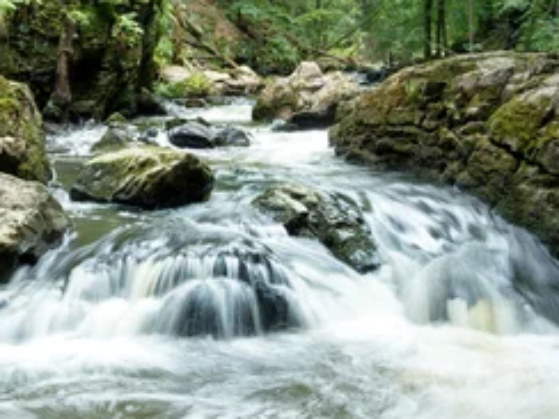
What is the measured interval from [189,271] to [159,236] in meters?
0.84

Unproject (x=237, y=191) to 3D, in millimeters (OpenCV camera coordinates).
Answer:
(-568, -224, 9895)

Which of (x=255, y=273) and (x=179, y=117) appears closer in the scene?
(x=255, y=273)

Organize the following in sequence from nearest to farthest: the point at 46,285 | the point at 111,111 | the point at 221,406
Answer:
the point at 221,406, the point at 46,285, the point at 111,111

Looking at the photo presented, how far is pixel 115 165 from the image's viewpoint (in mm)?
9249

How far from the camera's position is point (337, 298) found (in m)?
7.04

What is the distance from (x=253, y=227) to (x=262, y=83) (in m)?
16.5

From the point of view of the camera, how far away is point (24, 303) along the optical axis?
6452mm

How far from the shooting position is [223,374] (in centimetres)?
563

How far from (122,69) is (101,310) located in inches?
387

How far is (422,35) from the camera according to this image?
25.6 m

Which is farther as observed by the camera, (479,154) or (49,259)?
(479,154)

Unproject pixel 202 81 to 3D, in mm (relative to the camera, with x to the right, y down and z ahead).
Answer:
(-2134, -3471, 20878)

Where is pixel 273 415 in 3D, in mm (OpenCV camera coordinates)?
(-42, 1381, 4936)

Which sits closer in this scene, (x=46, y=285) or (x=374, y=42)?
(x=46, y=285)

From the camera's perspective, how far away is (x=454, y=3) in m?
25.1

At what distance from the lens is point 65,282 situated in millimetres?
6774

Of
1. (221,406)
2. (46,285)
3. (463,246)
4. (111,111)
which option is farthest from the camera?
(111,111)

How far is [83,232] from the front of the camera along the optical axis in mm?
7844

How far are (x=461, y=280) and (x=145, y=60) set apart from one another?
37.8ft

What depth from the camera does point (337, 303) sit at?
698 centimetres

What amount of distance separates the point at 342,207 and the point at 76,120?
7911 mm

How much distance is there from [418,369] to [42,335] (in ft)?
10.3
